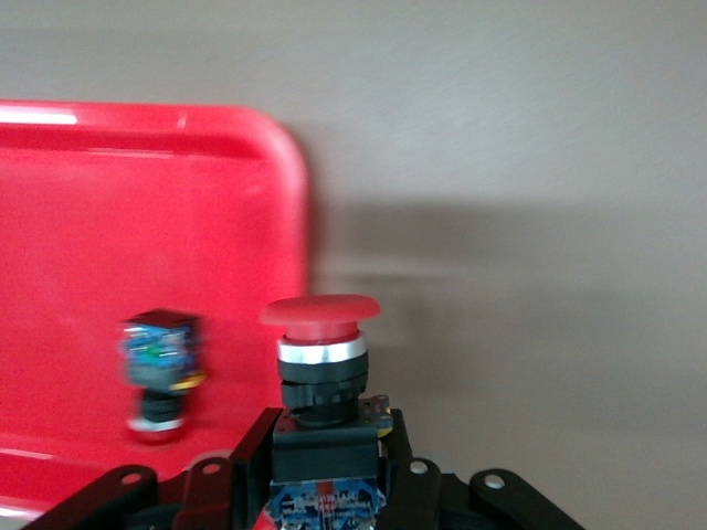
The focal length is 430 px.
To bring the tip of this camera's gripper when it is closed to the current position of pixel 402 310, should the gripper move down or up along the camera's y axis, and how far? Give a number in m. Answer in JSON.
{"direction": "up", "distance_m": 0.039}

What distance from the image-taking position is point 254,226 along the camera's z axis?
24.4 centimetres

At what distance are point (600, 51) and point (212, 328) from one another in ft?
0.836

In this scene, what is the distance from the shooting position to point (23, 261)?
0.898 ft

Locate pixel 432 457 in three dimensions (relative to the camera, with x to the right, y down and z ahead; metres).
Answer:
(0.046, 0.114, 0.259)

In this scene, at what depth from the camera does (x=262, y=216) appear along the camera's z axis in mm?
242

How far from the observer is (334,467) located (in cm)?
12.2

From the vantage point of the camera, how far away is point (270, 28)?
0.220 metres

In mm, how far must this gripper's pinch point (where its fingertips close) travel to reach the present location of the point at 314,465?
43

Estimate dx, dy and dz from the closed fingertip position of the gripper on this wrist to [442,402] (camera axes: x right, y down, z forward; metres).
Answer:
(0.061, 0.016, 0.087)

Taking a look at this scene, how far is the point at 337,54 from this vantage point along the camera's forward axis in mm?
218

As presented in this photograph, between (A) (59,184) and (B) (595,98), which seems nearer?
(B) (595,98)

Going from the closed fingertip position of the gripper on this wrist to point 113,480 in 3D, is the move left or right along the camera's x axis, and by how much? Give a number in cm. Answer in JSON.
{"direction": "left", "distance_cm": 5.2}

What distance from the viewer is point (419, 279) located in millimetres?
237

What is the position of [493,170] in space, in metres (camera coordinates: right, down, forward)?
(0.070, -0.051, 0.219)

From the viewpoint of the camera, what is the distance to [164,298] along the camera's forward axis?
26.4cm

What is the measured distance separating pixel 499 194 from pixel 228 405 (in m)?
0.208

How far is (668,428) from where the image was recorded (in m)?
0.233

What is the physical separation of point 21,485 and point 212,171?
0.257m

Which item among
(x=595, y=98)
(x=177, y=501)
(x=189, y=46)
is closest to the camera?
(x=177, y=501)

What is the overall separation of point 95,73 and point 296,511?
0.825 ft

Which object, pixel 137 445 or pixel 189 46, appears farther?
pixel 137 445

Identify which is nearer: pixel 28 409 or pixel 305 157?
pixel 305 157

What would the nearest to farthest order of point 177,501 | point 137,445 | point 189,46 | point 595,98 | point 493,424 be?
point 177,501 → point 595,98 → point 189,46 → point 493,424 → point 137,445

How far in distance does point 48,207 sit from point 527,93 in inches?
11.18

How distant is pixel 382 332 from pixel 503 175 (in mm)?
108

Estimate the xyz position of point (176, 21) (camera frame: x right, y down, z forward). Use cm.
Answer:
(-9.7, -13.3, 22.6)
